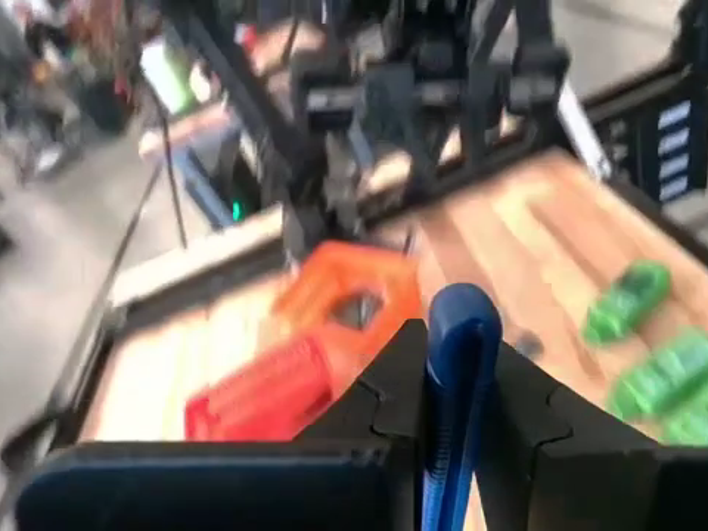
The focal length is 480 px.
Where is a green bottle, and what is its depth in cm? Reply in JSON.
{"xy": [639, 289], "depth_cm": 46.3}
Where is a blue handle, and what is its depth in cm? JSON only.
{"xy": [465, 329], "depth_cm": 7.6}
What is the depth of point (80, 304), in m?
3.26
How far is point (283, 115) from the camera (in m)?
0.60
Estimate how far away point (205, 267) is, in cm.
84.6
